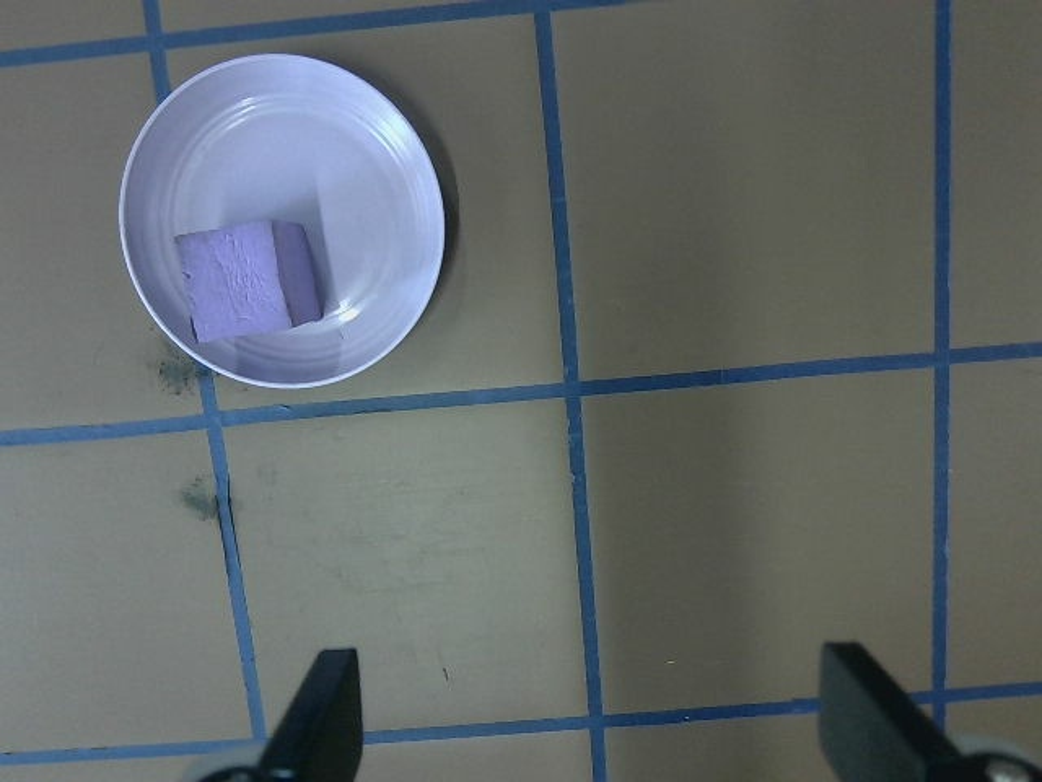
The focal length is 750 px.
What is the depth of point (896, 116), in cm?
46.2
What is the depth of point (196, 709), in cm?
53.1
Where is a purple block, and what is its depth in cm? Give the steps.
Position in the image: (248, 272)
Opposite edges: (188, 290), (311, 267)
Apparent span = sqrt((311 - 188)^2 + (290 - 267)^2) = 125 px
Actual span ≈ 7.2 cm
Distance from the camera = focal length * actual span / apparent span = 750 * 7.2 / 125 = 43.2 cm
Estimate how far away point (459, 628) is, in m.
0.518
